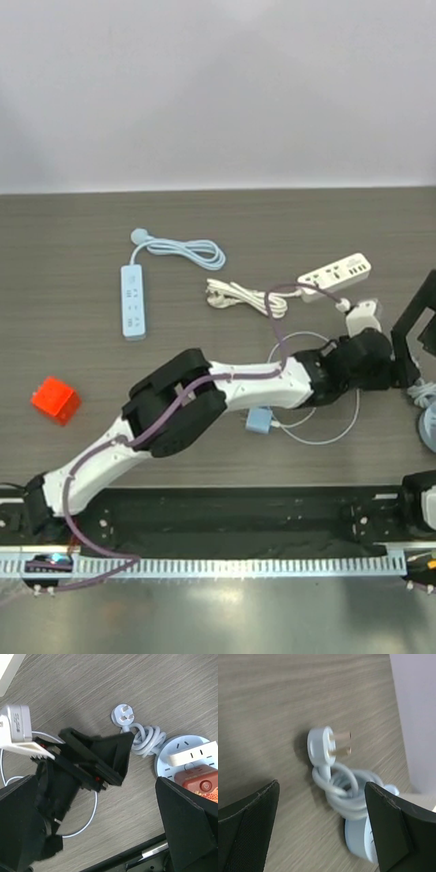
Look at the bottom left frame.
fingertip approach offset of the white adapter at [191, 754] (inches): 3
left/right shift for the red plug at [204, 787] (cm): right: 14
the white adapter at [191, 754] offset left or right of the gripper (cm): right: 12
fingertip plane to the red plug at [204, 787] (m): 0.06
